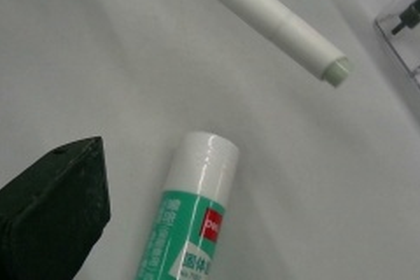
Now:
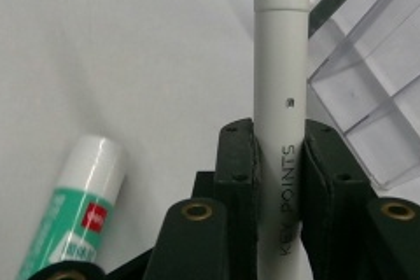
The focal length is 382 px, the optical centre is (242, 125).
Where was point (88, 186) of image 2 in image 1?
[201, 188]
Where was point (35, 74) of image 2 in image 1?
[127, 64]
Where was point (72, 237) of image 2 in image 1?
[188, 246]
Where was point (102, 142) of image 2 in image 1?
[211, 139]
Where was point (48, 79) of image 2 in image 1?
[140, 70]
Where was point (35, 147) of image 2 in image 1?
[133, 144]
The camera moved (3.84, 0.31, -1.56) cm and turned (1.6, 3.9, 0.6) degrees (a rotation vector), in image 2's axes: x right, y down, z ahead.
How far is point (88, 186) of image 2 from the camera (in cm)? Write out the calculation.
Same point in image 1: (201, 188)
Lens distortion: small
Without the rotation = (201, 188) rotated by (-1.6, -3.9, -0.6) degrees = (175, 200)
Shift in x = 175 − 88 = 87 px
Pixels from centre = 175 − 242 = -67 px
Depth = (focal length × move right − pixels from centre × move ahead) / shift = (382 × 3.84 − (-67) × (-1.56)) / 87 = (1466.88 − 104.52) / 87 = 1362.36 / 87 = 15.7 cm
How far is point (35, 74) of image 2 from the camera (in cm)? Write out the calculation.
Same point in image 1: (127, 64)
Lens distortion: small
Without the rotation = (127, 64) rotated by (-1.6, -3.9, -0.6) degrees = (98, 75)
Shift in x = 98 − 35 = 63 px
Pixels from centre = 98 − 242 = -144 px
Depth = (focal length × move right − pixels from centre × move ahead) / shift = (382 × 3.84 − (-144) × (-1.56)) / 63 = (1466.88 − 224.64) / 63 = 1242.24 / 63 = 19.7 cm
